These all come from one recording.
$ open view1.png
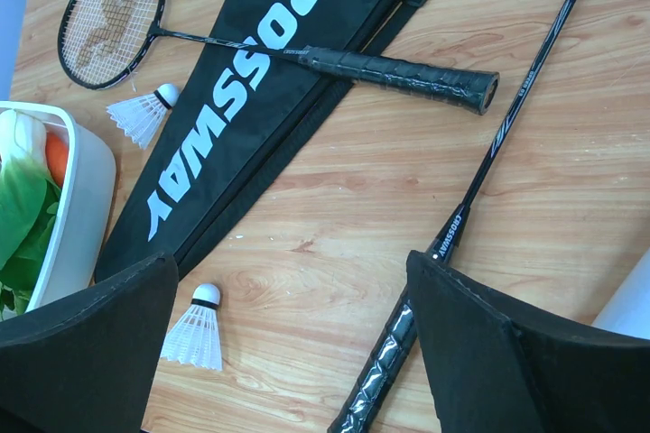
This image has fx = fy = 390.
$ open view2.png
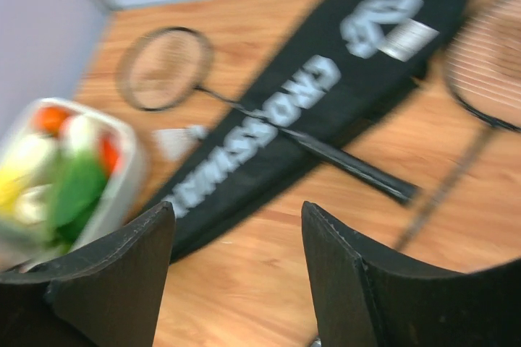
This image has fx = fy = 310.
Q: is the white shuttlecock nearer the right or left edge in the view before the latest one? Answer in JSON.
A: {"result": "left"}
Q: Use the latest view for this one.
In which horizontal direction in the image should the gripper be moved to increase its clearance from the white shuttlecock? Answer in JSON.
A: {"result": "right"}
